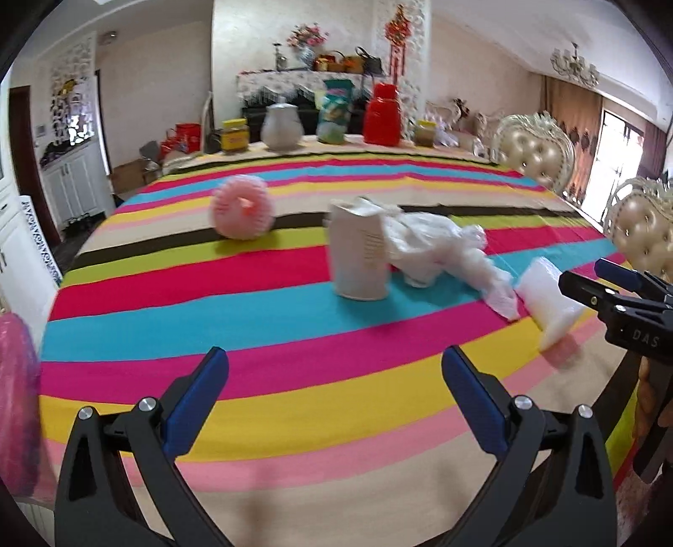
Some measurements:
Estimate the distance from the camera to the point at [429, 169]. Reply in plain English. Its depth is about 59.7 cm.
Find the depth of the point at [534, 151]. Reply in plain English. About 94.2 cm from the camera.
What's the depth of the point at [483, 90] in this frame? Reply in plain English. Roughly 281.8 cm.
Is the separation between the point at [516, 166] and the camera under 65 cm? no
